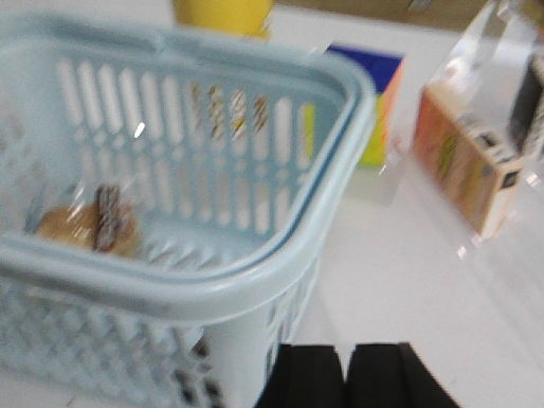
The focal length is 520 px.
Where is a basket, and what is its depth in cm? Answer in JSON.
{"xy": [212, 280], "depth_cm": 22.8}
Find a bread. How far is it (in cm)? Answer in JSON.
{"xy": [74, 226], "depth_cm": 43.7}
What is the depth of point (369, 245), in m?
0.51
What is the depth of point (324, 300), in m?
0.46
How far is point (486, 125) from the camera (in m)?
0.50
